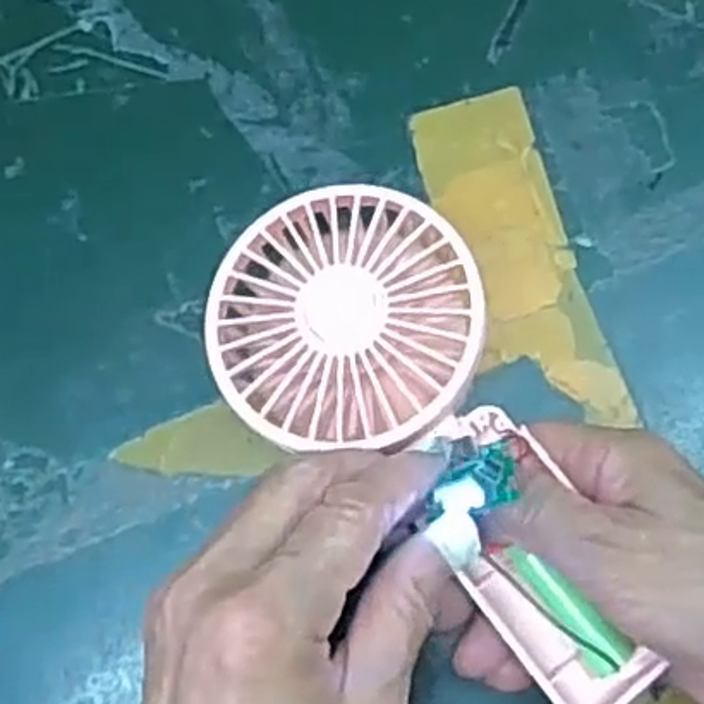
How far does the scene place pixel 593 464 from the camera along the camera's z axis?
318 millimetres

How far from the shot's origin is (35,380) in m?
0.384

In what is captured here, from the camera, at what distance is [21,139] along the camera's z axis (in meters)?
0.400

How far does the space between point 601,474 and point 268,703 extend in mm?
117

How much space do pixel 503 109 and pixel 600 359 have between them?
101 millimetres

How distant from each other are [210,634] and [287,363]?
0.307 feet

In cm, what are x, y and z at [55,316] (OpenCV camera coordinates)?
(-10.4, -1.4, 38.7)

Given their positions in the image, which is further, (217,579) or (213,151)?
(213,151)

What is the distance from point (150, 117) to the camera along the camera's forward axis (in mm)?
398

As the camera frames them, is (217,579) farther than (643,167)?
No

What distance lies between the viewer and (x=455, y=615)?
0.327 m

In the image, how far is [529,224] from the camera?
1.238 feet

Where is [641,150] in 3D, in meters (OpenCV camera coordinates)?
(0.108, -0.076, 0.378)

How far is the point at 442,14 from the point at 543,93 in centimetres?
5.1

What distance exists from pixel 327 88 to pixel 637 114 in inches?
4.67

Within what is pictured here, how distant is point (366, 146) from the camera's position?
38.7 cm

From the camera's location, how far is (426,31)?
39.3cm

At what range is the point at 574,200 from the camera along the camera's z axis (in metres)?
0.377

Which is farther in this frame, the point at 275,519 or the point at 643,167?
the point at 643,167

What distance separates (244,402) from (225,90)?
13.1cm

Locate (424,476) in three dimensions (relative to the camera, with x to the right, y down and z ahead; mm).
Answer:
(22, 35, 304)
